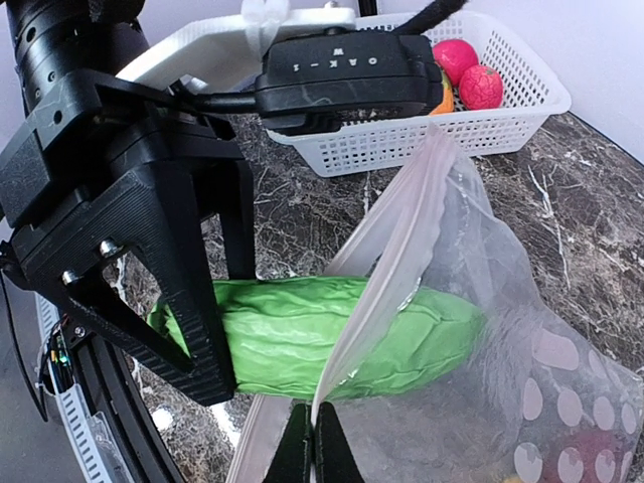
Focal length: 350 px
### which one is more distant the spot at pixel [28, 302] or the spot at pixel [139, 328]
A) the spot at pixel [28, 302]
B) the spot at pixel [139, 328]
A)

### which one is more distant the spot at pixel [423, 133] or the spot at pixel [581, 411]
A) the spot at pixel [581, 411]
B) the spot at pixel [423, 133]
B)

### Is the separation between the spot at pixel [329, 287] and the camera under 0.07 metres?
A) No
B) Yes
A)

